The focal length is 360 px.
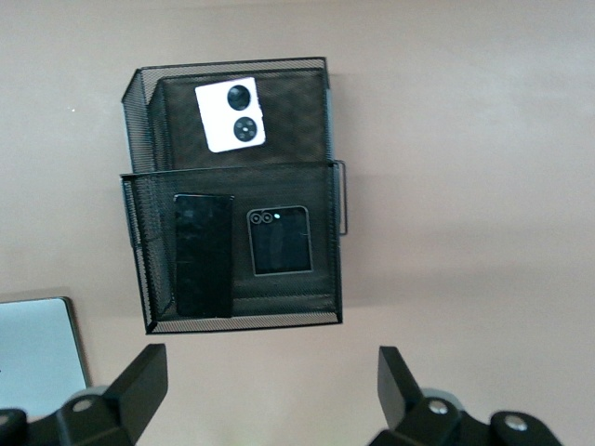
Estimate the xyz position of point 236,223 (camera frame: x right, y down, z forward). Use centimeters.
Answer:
(-7.8, -0.1, 44.4)

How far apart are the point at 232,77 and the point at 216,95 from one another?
9.0 centimetres

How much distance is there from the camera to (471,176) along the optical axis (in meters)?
0.56

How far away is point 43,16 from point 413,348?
0.77m

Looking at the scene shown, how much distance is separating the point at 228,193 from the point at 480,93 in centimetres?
40.4

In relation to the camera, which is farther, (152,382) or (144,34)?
(144,34)

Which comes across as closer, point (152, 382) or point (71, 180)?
point (152, 382)

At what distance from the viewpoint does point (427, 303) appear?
601 mm

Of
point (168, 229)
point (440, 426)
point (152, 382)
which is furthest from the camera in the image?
point (168, 229)

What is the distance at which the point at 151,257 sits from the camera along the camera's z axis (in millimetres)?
464

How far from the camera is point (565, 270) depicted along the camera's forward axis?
0.59 meters

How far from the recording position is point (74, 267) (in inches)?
23.11

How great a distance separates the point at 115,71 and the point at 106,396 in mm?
546

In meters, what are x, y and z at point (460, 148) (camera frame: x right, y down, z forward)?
(0.248, -0.118, 0.551)

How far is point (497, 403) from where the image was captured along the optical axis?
25.17 inches

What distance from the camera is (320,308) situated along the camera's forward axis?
0.47 meters

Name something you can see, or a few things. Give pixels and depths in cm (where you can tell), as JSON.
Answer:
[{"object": "basket", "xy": [232, 67]}, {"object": "white phone", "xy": [231, 115], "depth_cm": 46.1}]

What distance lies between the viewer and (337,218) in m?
0.43
